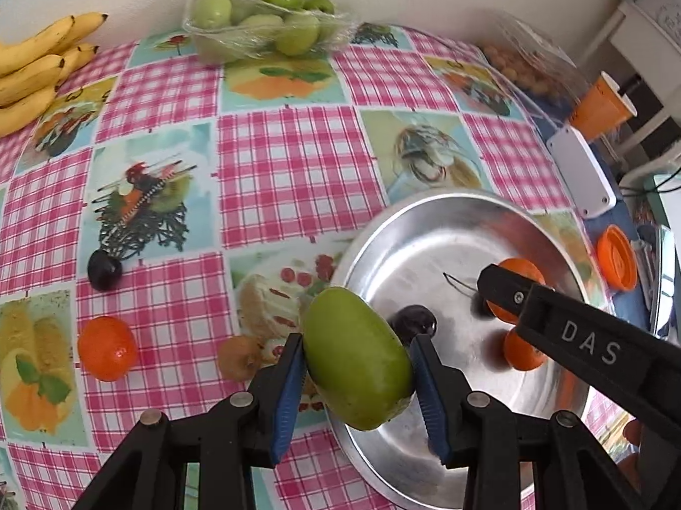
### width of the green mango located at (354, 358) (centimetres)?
3.3 cm.

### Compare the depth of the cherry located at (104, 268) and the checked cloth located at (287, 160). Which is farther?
The checked cloth.

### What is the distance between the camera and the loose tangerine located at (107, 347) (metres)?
0.125 m.

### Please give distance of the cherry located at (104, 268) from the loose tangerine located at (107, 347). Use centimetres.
5.4 cm.

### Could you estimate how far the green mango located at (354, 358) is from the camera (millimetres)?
97 mm.

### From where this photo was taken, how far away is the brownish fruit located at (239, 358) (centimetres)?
15.3 cm.

